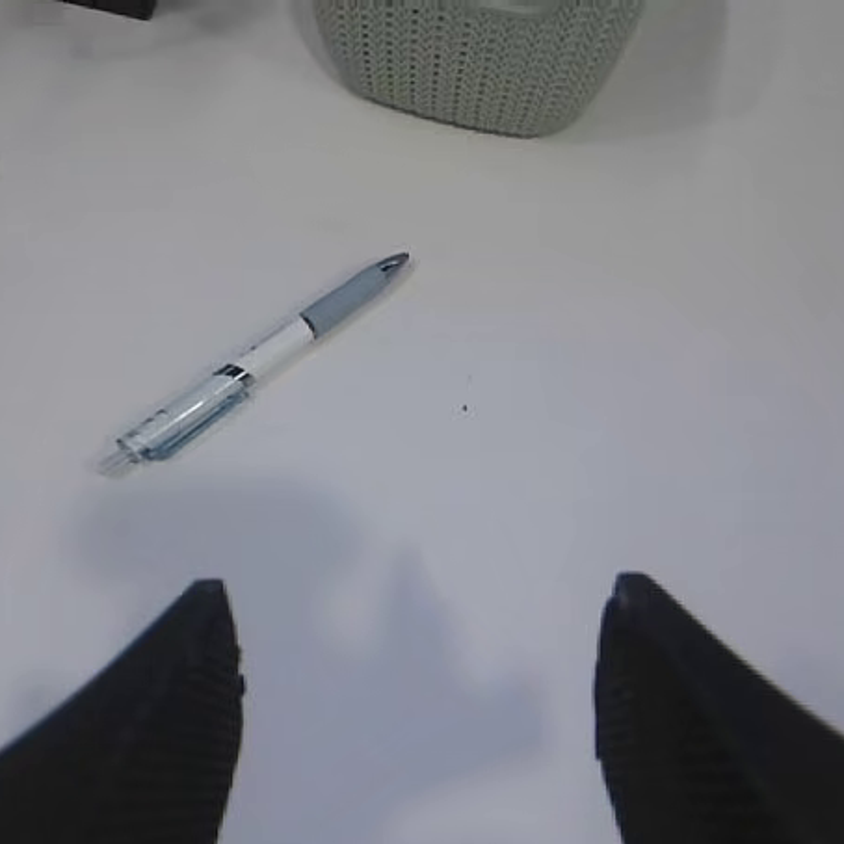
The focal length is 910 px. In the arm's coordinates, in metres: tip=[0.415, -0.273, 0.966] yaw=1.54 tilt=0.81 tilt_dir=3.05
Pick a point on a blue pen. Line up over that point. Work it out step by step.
Blue pen: pixel (257, 363)
Where the gripper would land: (362, 709)
Gap right in the picture ≈ -0.042 m
Gap up in the picture ≈ 0.125 m
Picture right, in the arm's axes = (cos(yaw), sin(yaw)) = (cos(1.54), sin(1.54)) = (0.031, 1.000)
Picture up, in the arm's axes = (-sin(yaw), cos(yaw)) = (-1.000, 0.031)
Move = gap right · picture right + gap up · picture up = -0.042 · (0.031, 1.000) + 0.125 · (-1.000, 0.031) = (-0.126, -0.038) m
New position = tip + move = (0.415, -0.273) + (-0.126, -0.038) = (0.289, -0.311) m
Length of the move = √((-0.126)² + (-0.038)²) = 0.132 m
Already lined up (within 0.02 m)? 0.132 ≥ 0.02, so no
